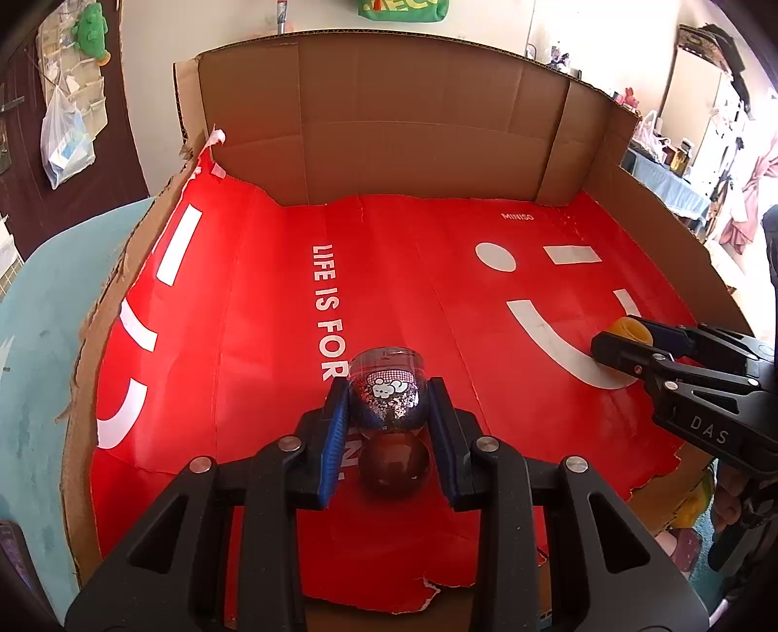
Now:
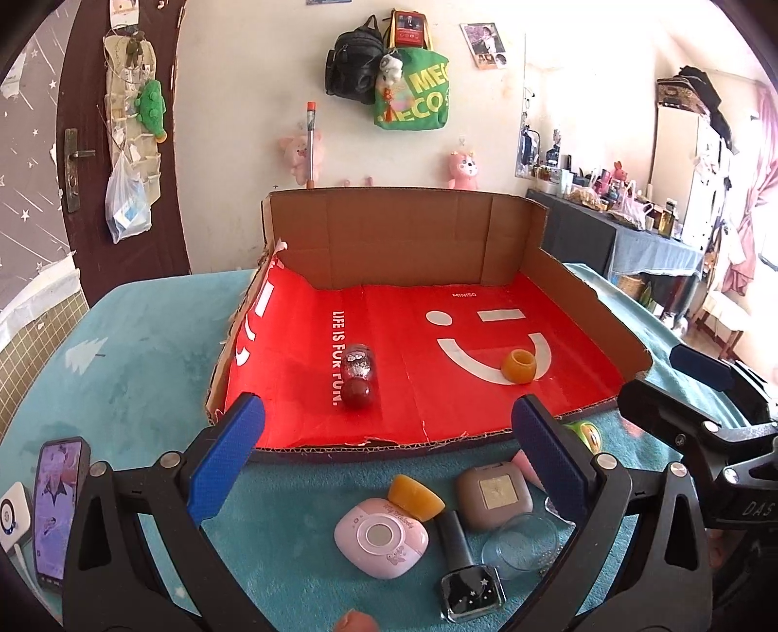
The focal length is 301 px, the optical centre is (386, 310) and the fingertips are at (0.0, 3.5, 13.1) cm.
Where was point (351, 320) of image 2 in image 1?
[346, 261]
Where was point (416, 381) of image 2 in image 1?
[488, 395]
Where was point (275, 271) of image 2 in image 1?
[206, 183]
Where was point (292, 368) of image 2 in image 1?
[239, 395]
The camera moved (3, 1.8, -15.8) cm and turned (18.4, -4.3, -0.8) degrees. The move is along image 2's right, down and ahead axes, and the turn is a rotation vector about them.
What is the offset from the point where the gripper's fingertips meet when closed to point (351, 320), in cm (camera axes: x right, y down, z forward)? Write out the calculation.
In image 1: (346, 261)
Lens distortion: small
With the camera's turn undone = (346, 261) rotated by (-18.4, 4.3, 0.8) degrees = (369, 358)
Shift in y = 358 - 320 = 38 px
Pixels from centre = 358 - 310 = 48 px
Depth = (focal length × move down - pixels from centre × move ahead) / shift = (301 × 1.8 - 48 × (-15.8)) / 38 = (541.8 - (-758.4)) / 38 = 1300.2 / 38 = 34.2 cm
Right of the camera = (x - centre x) × depth / focal length = (351 - 386) × 34.2 / 301 = -4.0 cm
Down from the camera = (y - centre y) × depth / focal length = (320 - 310) × 34.2 / 301 = 1.1 cm
Offset = (right, down, depth) - fingertips = (-4.0, 1.1, 34.2) - (0.0, 3.5, 13.1) = (-4.0, -2.4, 21.1) cm
Would the fingertips close on that exact spot? no
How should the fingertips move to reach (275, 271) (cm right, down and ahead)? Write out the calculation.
In image 1: (206, 183)
Lens distortion: too large to triangulate
Depth by eye ≈ 34.8 cm
Right of the camera ≈ -13.5 cm
Down from the camera ≈ -4.8 cm
Offset = (right, down, depth) - fingertips = (-13.5, -4.8, 34.8) - (0.0, 3.5, 13.1) = (-13.5, -8.3, 21.7) cm
Would the fingertips close on that exact spot? no
